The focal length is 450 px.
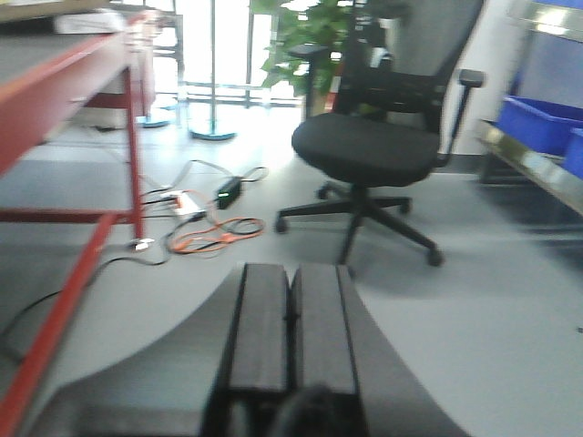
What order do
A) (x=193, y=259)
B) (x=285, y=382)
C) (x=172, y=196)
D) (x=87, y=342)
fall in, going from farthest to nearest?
(x=172, y=196) > (x=193, y=259) > (x=87, y=342) > (x=285, y=382)

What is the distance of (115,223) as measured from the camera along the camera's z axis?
172.9 cm

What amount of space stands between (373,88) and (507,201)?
3.101 feet

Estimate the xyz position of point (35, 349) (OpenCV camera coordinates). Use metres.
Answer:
(-0.582, 0.360, 1.086)

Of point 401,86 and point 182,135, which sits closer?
point 401,86

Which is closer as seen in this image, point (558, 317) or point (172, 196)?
point (558, 317)

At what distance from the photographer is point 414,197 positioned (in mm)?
2230

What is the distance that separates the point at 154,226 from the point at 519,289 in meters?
1.37

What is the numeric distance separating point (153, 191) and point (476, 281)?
1.38 m

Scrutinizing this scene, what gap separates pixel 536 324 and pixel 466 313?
21.8 cm

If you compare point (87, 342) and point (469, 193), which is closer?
point (87, 342)

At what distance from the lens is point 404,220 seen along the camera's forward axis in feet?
6.50

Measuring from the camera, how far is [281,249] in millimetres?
1699

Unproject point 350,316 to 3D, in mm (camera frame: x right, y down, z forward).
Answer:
(15, 25, 96)

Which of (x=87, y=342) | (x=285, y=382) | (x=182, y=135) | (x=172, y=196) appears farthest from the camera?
(x=182, y=135)

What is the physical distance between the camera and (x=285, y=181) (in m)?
2.24

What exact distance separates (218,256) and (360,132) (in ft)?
2.26

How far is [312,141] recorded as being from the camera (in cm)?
156.2

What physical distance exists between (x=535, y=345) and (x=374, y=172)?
0.71 meters

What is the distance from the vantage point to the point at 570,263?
5.908 ft

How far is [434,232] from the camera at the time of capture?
1919 millimetres

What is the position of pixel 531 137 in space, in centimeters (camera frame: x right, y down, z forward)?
(109.3, -26.8, 196.9)

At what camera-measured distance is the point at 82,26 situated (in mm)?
987
